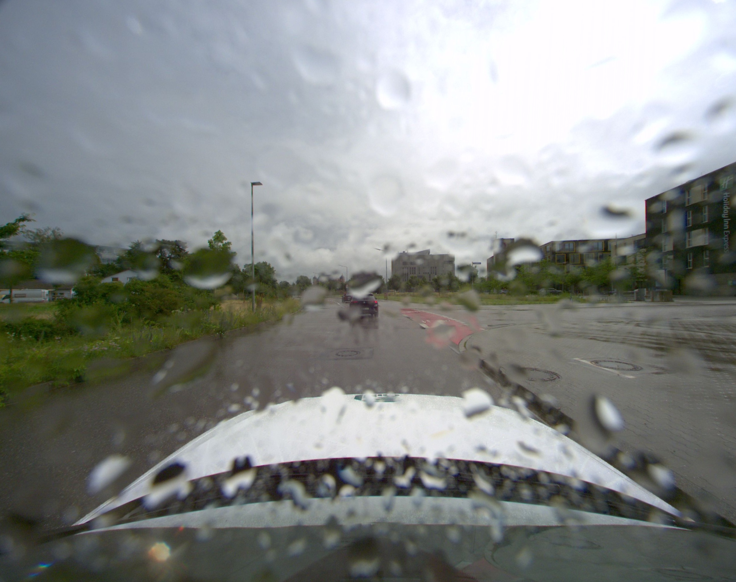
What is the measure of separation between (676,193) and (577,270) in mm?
71225

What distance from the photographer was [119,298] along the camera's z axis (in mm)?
11987

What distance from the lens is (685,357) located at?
5196mm

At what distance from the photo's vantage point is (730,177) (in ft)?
6.41

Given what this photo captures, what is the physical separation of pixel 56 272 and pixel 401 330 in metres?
46.4

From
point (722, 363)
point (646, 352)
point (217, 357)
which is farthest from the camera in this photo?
point (217, 357)

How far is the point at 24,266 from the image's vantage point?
452 inches

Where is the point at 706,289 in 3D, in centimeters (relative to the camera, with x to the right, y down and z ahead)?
(4526, 4, 3741)

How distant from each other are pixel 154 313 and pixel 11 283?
145ft

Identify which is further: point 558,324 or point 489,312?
point 489,312

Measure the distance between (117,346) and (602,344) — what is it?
1153cm

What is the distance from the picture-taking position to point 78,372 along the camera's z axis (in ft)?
17.3

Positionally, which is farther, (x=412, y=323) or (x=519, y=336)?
(x=412, y=323)

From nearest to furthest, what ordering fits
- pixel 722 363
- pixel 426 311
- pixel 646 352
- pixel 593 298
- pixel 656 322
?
1. pixel 722 363
2. pixel 646 352
3. pixel 656 322
4. pixel 426 311
5. pixel 593 298

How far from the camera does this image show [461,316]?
16134 millimetres

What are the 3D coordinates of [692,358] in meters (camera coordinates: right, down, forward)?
(6.09, 1.29, 5.25)

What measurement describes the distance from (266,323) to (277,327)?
220cm

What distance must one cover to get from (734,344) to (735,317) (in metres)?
11.9

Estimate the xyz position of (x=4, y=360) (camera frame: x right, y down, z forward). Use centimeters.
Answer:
(-768, 146, 574)

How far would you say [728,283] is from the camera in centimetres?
3445

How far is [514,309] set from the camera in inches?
848

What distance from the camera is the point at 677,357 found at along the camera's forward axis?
523cm

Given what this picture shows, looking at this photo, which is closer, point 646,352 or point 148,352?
point 646,352
